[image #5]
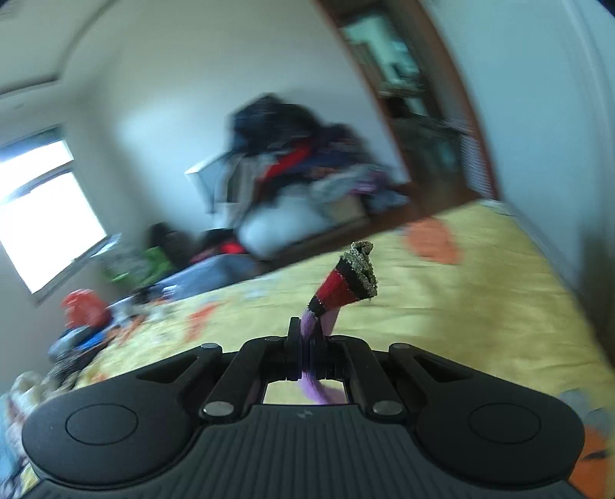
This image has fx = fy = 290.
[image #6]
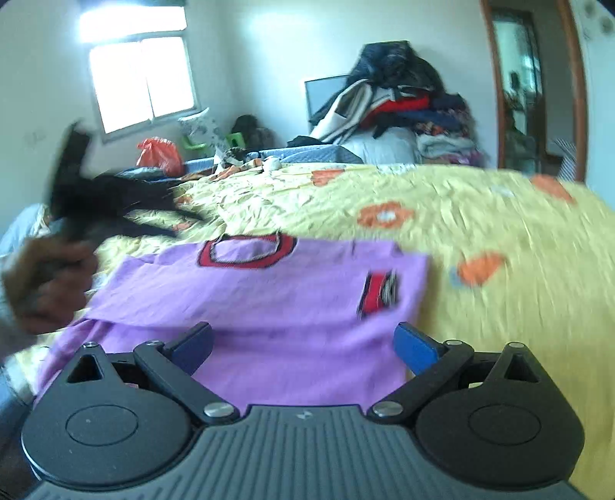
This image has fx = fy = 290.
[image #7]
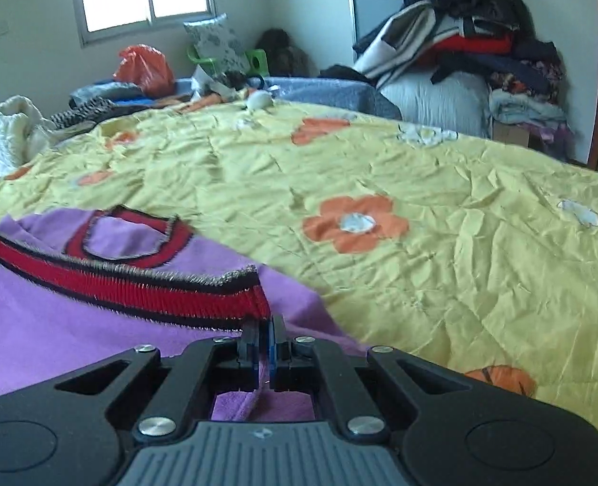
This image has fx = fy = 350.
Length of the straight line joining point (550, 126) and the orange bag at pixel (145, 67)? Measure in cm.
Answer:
205.3 centimetres
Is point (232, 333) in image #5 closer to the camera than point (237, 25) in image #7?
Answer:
Yes
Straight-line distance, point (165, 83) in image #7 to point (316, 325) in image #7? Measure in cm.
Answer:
157.1 centimetres
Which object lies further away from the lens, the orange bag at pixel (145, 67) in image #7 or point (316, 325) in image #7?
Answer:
The orange bag at pixel (145, 67) in image #7
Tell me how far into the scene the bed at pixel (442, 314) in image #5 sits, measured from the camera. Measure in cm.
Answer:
32.8 centimetres
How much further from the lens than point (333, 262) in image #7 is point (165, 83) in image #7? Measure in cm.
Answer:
114.6 centimetres
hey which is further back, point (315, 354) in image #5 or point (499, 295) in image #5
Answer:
Point (499, 295) in image #5
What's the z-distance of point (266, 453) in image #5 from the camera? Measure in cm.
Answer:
4.3 centimetres
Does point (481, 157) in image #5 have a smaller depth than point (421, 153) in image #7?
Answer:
No
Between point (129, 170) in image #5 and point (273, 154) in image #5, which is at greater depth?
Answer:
Point (129, 170) in image #5
